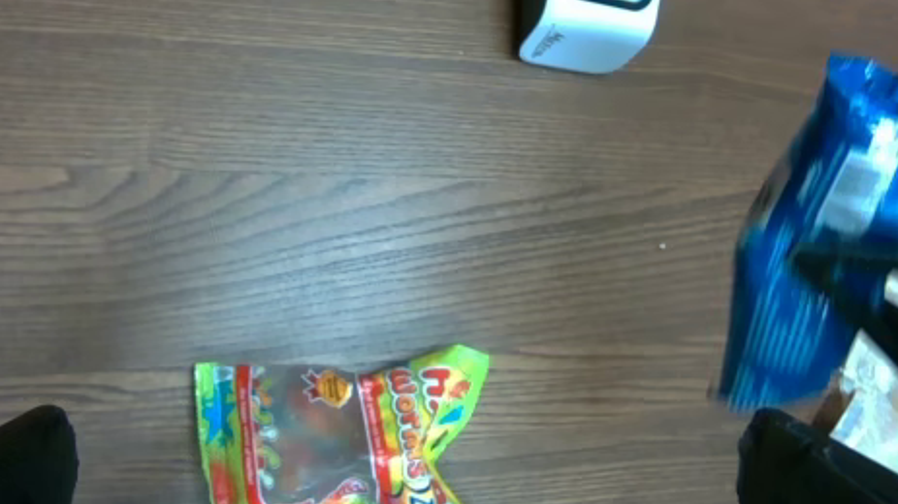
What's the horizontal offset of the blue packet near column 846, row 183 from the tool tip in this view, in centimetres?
Best guess: 17.0 centimetres to the right.
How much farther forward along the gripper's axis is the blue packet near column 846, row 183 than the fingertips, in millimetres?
About 148 millimetres, forward only.
